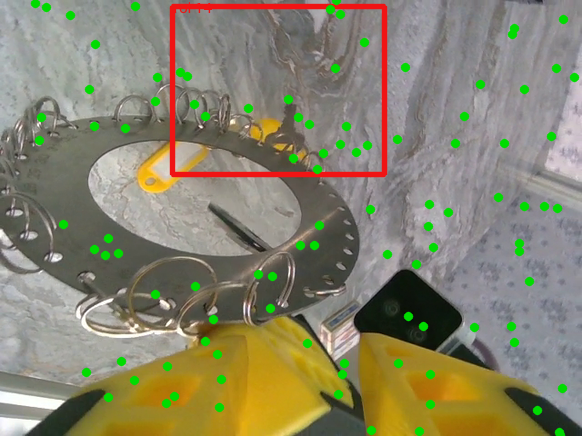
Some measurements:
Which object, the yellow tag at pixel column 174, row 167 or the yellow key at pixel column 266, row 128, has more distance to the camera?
The yellow key.
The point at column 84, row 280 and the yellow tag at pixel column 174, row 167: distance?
127 millimetres.
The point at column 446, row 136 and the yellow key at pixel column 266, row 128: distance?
257 millimetres.
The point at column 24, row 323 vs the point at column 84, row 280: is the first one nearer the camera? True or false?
False.
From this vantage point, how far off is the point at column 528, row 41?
422 millimetres.
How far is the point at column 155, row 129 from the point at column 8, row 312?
131 millimetres.
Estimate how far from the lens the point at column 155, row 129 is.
190 millimetres.
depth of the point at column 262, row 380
100 millimetres.
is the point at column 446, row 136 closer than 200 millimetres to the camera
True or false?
False.
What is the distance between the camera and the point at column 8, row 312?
196 millimetres.
